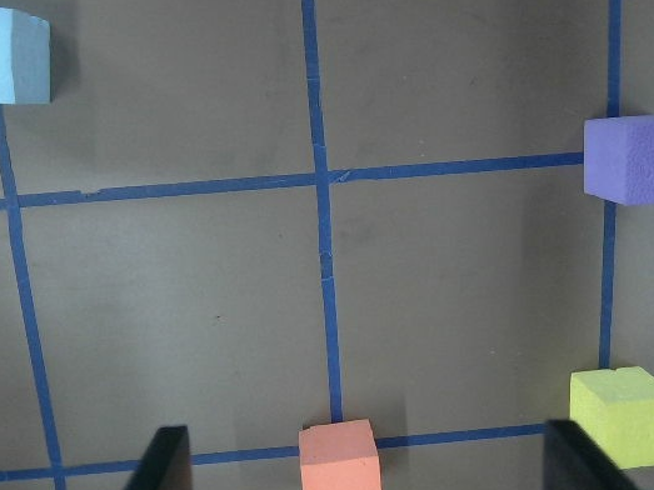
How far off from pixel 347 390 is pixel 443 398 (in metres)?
0.084

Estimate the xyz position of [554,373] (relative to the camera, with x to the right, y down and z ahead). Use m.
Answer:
(0.197, 0.111, 0.509)

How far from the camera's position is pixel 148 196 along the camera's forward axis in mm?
456

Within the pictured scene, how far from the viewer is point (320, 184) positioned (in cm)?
46.1

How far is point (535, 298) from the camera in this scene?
49.3cm

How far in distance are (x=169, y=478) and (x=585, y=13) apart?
0.454m

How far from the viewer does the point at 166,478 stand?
126 millimetres

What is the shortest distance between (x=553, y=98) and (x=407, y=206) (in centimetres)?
14.2

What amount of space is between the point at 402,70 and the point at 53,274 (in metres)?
0.320

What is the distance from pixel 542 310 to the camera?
496 millimetres

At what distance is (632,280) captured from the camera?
49.4 cm

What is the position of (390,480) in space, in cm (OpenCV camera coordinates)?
(5.6, 20.9, 52.3)

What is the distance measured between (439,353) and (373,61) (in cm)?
24.7

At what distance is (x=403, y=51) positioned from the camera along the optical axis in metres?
0.442

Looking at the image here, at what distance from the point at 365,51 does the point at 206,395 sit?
0.310 meters

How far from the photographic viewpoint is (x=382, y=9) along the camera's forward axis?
0.434 meters

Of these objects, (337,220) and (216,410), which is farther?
(216,410)

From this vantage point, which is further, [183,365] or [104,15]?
[183,365]

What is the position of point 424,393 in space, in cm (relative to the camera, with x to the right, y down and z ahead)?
(8.4, 12.8, 50.7)

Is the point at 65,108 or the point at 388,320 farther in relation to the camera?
the point at 388,320

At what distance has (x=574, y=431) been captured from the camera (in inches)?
5.41
